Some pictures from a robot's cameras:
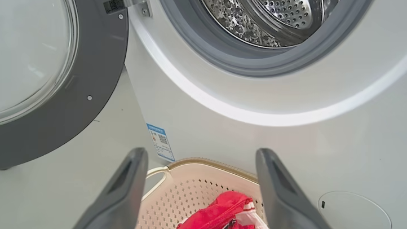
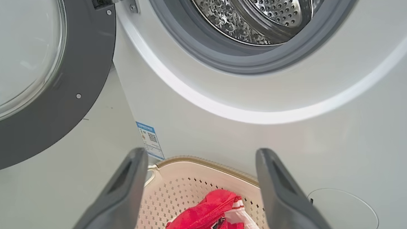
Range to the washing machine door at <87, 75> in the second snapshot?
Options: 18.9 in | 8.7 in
18.9 in
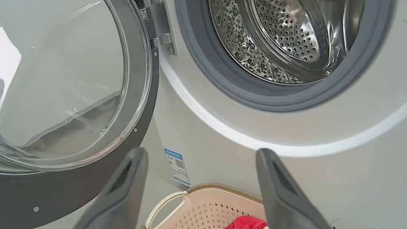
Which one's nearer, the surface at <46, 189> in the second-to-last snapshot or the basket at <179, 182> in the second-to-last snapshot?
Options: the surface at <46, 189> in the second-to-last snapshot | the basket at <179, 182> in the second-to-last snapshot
the basket at <179, 182> in the second-to-last snapshot
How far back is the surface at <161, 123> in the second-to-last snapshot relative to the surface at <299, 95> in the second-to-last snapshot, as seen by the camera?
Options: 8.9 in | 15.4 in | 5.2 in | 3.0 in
8.9 in
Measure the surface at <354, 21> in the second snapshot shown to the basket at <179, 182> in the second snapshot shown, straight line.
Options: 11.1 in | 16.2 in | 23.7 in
16.2 in
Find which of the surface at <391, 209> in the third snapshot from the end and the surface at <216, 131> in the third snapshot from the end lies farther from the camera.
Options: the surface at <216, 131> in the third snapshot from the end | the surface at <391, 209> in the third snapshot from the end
the surface at <216, 131> in the third snapshot from the end
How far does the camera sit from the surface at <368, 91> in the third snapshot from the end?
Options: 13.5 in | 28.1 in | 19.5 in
13.5 in
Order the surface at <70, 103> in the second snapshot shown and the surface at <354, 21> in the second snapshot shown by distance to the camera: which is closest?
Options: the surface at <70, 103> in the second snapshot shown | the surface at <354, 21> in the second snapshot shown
the surface at <354, 21> in the second snapshot shown
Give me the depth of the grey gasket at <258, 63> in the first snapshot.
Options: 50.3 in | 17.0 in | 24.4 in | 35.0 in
17.0 in
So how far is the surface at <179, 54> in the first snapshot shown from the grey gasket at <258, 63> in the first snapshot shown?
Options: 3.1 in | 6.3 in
6.3 in
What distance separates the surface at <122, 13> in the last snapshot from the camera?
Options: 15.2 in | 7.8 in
15.2 in
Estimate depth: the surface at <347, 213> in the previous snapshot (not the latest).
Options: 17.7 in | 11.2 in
17.7 in
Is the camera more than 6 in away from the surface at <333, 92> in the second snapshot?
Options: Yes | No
Yes
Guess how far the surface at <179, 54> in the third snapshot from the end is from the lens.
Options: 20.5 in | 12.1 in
20.5 in
